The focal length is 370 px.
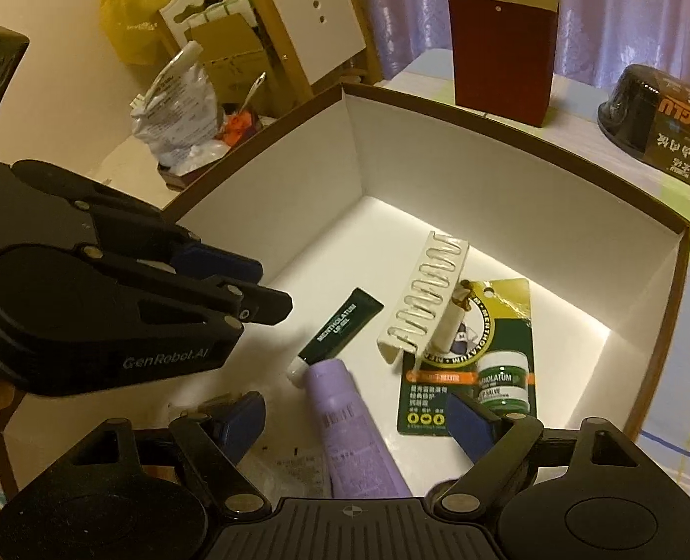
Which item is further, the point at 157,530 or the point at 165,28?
the point at 165,28

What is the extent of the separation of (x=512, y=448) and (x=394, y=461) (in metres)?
0.139

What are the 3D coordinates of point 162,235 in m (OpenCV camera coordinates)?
(-0.083, -0.021, 0.152)

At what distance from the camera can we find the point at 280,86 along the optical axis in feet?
3.001

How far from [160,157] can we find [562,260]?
0.982 meters

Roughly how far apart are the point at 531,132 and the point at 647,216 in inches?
9.71

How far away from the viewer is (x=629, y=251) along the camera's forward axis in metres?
0.163

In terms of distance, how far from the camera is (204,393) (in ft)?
0.813

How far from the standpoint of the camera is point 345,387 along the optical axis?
21.0 cm

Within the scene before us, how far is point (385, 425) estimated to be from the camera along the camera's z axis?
0.215 meters

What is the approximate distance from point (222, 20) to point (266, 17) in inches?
5.30

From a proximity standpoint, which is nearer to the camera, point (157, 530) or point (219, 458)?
point (157, 530)

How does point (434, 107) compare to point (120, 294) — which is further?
point (434, 107)

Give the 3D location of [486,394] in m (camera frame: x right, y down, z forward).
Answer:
(0.079, 0.063, 0.188)

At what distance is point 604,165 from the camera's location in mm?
303

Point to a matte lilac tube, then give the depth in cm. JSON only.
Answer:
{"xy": [353, 440], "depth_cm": 19.5}

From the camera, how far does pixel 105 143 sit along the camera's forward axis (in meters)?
1.184

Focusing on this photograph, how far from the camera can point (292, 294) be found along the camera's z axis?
28.3cm
